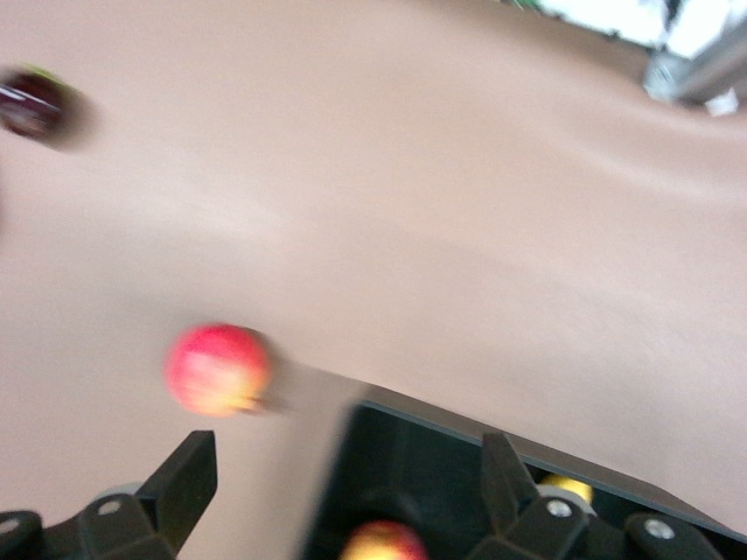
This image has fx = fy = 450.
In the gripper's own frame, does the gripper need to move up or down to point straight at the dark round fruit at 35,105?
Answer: up
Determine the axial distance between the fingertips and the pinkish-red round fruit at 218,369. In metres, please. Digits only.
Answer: 0.20
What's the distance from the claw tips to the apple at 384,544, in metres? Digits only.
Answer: 0.26
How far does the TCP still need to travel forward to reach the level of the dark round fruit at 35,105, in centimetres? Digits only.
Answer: 25
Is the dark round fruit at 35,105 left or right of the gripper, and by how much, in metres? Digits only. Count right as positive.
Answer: -0.29
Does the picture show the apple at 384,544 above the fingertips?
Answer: no
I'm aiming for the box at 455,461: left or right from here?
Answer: right
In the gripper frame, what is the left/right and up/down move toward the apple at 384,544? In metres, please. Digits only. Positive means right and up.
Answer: (0.02, -0.17)
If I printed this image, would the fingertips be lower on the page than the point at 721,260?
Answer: yes
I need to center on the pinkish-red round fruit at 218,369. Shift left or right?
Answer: left
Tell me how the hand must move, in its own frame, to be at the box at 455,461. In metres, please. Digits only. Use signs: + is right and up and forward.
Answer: (0.08, -0.12, 0.25)
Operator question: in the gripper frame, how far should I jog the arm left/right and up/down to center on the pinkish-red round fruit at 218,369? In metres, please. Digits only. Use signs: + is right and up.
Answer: (-0.12, -0.02)
